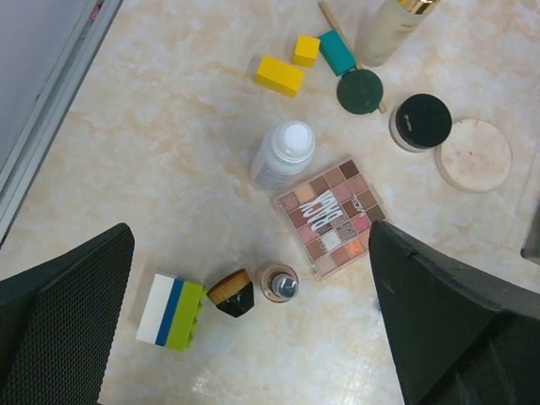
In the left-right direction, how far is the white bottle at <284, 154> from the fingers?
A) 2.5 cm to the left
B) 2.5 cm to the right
B
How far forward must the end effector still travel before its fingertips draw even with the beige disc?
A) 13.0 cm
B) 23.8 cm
B
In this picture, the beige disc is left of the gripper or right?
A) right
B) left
A
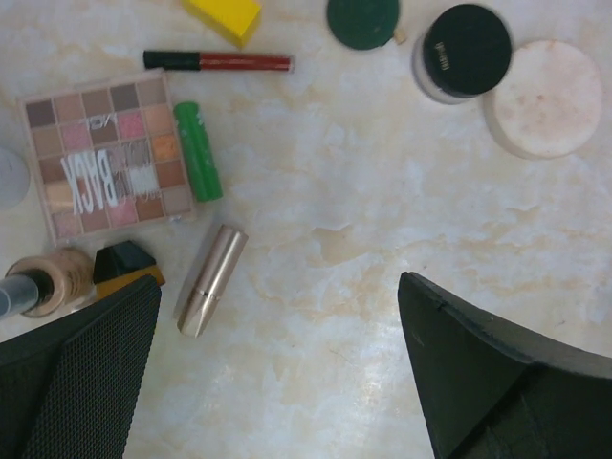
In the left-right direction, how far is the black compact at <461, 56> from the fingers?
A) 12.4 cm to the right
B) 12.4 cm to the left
A
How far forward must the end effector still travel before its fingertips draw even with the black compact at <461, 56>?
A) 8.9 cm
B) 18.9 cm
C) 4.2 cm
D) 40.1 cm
B
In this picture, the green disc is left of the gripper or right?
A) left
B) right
B
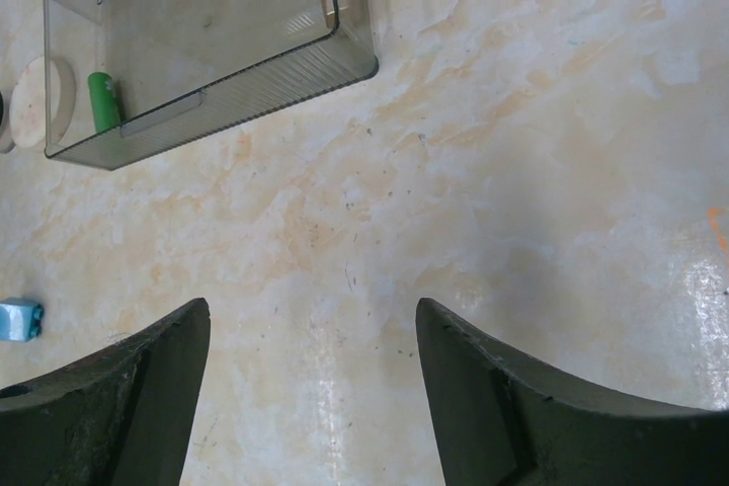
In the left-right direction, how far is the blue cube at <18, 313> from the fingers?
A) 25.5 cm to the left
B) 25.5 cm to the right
A
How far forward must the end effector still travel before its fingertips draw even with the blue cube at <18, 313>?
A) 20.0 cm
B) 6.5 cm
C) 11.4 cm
C
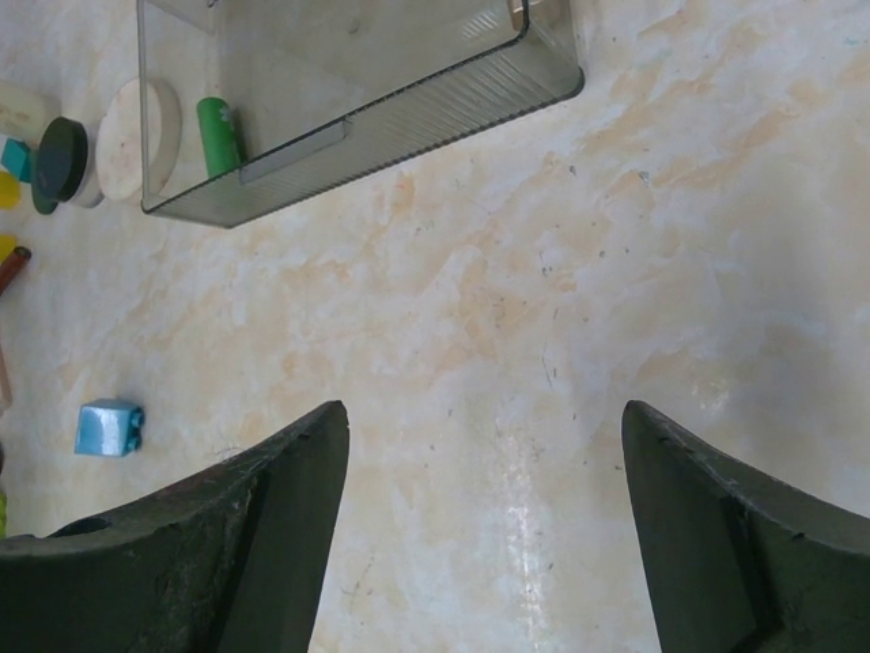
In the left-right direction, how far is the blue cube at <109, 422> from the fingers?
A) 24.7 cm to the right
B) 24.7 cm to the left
B
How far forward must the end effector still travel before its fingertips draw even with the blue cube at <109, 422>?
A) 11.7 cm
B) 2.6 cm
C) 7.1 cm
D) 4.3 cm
A
